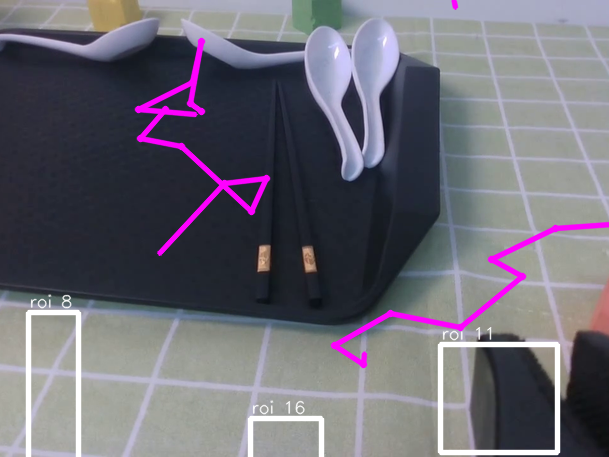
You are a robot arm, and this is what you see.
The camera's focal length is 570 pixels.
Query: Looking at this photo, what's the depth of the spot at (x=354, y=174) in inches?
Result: ~13.6 inches
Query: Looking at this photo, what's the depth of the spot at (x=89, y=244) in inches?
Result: ~12.3 inches
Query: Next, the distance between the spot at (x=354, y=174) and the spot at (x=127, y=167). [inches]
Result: ~5.6 inches
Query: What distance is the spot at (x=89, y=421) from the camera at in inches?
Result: ~9.4 inches
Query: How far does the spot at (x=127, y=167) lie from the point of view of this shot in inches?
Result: ~14.2 inches
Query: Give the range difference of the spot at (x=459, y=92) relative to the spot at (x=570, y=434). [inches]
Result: ~13.7 inches
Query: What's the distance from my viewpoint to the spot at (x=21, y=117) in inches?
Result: ~15.9 inches
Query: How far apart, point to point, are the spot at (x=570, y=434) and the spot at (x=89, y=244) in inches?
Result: ~10.8 inches
